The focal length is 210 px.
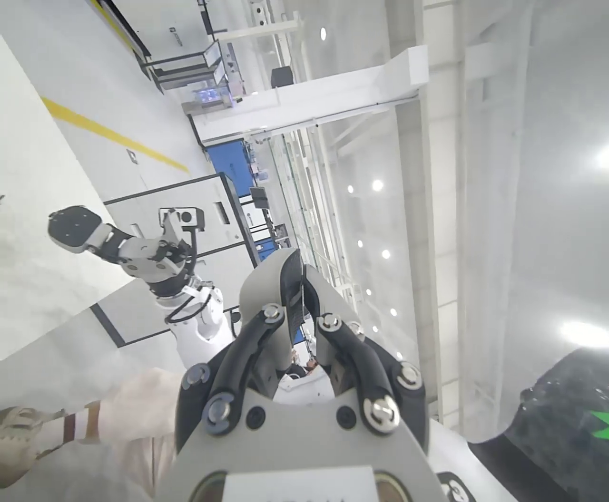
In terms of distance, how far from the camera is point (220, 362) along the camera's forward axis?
0.076 metres

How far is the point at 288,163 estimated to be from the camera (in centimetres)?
440.4

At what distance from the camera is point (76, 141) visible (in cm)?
105.1

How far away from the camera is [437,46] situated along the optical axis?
2725 mm

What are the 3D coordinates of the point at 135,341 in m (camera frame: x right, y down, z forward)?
(-0.725, 0.379, 0.942)

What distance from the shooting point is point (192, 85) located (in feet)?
8.778

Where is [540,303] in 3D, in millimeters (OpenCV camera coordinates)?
(2386, 463, 2086)

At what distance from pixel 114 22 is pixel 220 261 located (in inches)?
88.31

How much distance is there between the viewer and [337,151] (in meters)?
4.182

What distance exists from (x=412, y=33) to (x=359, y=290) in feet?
14.619

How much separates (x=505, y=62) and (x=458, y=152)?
2.923 feet

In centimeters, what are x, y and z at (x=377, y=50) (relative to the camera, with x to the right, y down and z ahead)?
(102.7, -270.3, 277.9)

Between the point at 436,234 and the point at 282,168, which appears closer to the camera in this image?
the point at 436,234

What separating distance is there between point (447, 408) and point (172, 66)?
605.9cm

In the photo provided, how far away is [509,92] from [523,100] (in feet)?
0.726

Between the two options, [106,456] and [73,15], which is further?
[73,15]

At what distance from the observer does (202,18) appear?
1.799 meters

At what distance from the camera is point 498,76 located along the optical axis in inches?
88.60

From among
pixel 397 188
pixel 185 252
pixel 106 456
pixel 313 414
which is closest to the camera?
pixel 313 414

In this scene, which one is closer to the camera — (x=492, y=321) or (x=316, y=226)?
(x=492, y=321)

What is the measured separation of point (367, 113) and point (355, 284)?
3.378m

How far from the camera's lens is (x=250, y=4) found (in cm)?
312.1

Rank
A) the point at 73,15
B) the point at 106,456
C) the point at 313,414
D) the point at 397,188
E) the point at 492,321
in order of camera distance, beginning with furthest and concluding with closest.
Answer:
the point at 397,188 → the point at 492,321 → the point at 73,15 → the point at 106,456 → the point at 313,414
